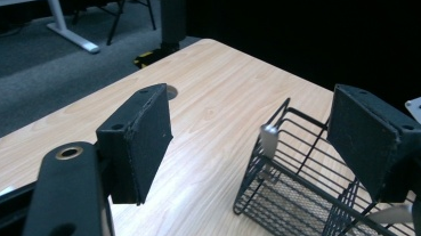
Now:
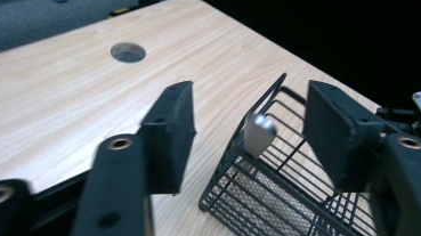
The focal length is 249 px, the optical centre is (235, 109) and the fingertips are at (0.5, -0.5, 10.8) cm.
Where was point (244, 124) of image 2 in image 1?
[261, 136]
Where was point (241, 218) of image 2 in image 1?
[271, 215]
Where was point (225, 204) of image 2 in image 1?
[257, 204]
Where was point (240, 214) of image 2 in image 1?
[270, 212]
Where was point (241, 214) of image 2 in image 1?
[271, 211]
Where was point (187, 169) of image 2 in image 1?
[221, 181]
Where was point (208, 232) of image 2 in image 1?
[242, 231]
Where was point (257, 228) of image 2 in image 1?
[284, 221]
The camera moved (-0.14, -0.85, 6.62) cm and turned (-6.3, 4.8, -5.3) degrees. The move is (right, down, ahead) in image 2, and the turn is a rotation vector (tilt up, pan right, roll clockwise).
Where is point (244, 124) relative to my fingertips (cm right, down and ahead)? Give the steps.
Same point in image 1: (261, 136)
Lens distortion: small, but the parallax is too slight for a reliable depth
Depth: about 10.7 cm
Right of the camera = (x - centre x) * depth / focal length = (244 - 235) * 10.7 / 249 = 0.4 cm
Down from the camera = (y - centre y) * depth / focal length = (124 - 109) * 10.7 / 249 = 0.6 cm
From the fingertips = (right, down, depth) - fingertips = (0.4, 0.6, 10.7) - (0.5, -0.5, 10.8) = (-0.1, 1.1, -0.1) cm
Between the fingers? maybe
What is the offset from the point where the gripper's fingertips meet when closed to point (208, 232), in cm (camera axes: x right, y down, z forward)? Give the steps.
Same point in image 1: (242, 231)
Lens distortion: small
With the camera's turn undone = (242, 231) rotated by (6.3, -4.8, 5.3) degrees = (212, 198)
Parallax in y = 198 - 232 = -34 px
Pixels from centre = 198 - 109 = 89 px
Depth = (focal length * move down - pixels from centre * move ahead) / parallax = (249 * (-0.85) - 89 * 6.62) / (-34) = (-211.65 - 589.18) / (-34) = -800.83 / (-34) = 23.6 cm
Right of the camera = (x - centre x) * depth / focal length = (208 - 235) * 23.6 / 249 = -2.6 cm
Down from the camera = (y - centre y) * depth / focal length = (232 - 109) * 23.6 / 249 = 11.7 cm
From the fingertips = (right, down, depth) - fingertips = (-2.6, 11.7, 23.6) - (0.5, -0.5, 10.8) = (-3.1, 12.2, 12.8) cm
Between the fingers? no
